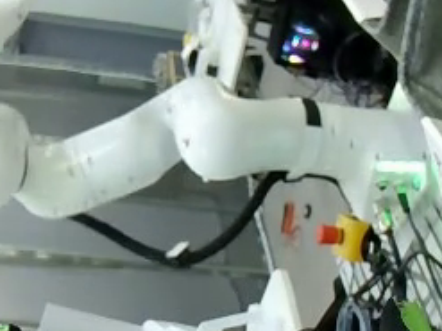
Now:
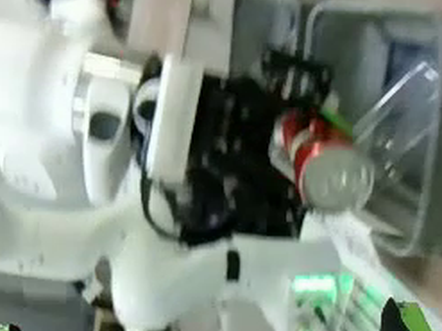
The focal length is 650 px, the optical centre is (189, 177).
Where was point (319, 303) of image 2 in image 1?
[404, 188]
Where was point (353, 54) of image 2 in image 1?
out of view
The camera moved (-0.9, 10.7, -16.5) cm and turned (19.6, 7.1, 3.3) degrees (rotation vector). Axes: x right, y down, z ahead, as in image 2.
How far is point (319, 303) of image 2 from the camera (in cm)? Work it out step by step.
Same point in image 1: (404, 188)
Lens distortion: too large to triangulate
Depth ≈ 106.8 cm
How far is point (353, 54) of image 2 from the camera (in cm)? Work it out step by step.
Same point in image 1: out of view, so can't triangulate
Depth ≈ 74.7 cm
